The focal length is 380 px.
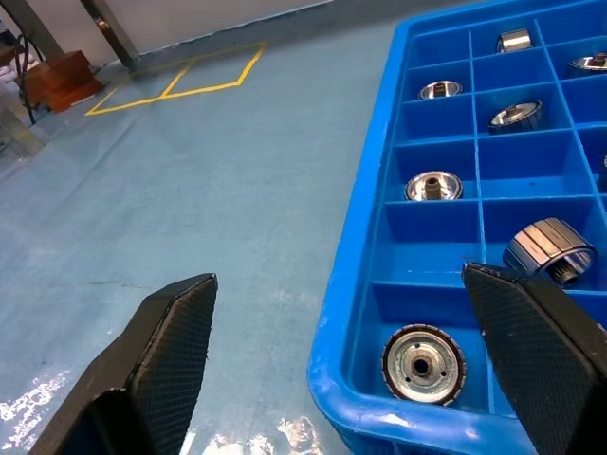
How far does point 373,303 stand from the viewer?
186mm

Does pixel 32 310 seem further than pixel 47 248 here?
No

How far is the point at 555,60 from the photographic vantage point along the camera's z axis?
289mm

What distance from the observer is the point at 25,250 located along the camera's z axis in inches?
16.36

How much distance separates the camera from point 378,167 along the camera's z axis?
0.223 metres

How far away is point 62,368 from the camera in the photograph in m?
0.278

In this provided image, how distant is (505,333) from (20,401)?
1.078ft

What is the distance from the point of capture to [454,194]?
0.752ft

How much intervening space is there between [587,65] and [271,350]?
0.302 m

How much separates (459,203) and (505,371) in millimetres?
146

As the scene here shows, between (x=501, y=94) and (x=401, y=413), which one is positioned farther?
(x=501, y=94)

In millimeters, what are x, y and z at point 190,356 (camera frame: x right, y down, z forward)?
(-25, 28, 82)

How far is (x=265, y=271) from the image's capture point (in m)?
0.280

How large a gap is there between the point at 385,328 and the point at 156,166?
363mm

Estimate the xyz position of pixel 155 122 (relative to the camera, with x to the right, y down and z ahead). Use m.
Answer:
(-0.219, -0.159, 0.549)

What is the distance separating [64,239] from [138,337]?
0.408 m

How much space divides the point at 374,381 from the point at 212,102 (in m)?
0.466

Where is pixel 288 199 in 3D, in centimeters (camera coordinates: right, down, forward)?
(-1.2, -2.7, 33.0)

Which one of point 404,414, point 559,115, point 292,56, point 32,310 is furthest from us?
point 292,56

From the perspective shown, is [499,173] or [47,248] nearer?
[499,173]

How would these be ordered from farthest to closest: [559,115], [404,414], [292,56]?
[292,56], [559,115], [404,414]

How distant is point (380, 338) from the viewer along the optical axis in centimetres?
19.3

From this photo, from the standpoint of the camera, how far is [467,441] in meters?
0.115
